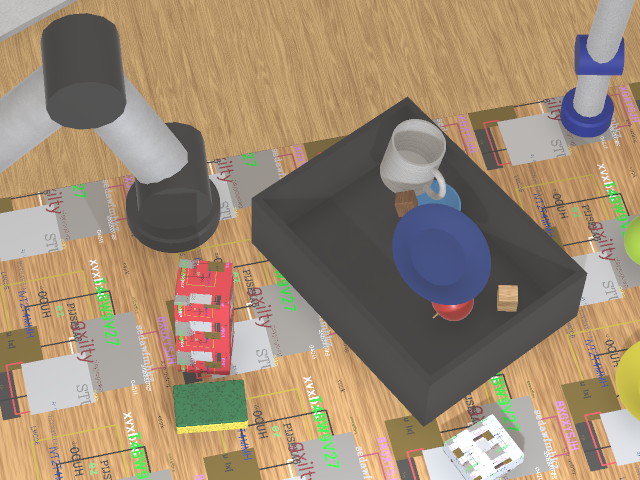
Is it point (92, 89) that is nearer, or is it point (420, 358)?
point (92, 89)

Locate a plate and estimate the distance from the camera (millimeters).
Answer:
(441, 254), 3219 millimeters

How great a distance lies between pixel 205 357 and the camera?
318.0 centimetres

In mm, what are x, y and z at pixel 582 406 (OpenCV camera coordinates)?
(380, 241, 3209)

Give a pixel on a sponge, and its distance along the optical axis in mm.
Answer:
[210, 406], 3161 mm

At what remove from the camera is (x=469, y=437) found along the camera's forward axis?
3143 mm

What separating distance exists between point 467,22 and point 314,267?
4.430 feet

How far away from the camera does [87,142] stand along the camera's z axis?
423.6 cm

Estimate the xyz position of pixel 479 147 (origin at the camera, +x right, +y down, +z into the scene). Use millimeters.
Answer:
(248, -144, 3452)

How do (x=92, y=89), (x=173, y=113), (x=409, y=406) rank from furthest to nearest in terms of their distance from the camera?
(x=173, y=113) > (x=409, y=406) > (x=92, y=89)

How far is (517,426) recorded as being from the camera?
3.188m

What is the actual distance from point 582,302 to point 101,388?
724mm

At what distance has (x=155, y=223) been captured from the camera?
327.5cm

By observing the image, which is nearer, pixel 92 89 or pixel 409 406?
pixel 92 89

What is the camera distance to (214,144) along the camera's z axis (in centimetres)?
424.2

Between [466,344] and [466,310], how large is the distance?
65 mm

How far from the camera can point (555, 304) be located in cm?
319.3

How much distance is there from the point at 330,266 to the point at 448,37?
1186 mm

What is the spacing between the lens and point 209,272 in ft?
10.120
